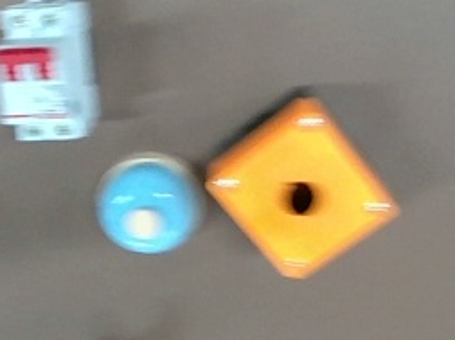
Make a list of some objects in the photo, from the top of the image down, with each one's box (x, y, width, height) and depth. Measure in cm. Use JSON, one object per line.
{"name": "orange box", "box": [207, 97, 192, 182], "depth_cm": 40.4}
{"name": "blue round object", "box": [97, 153, 106, 101], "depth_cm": 42.8}

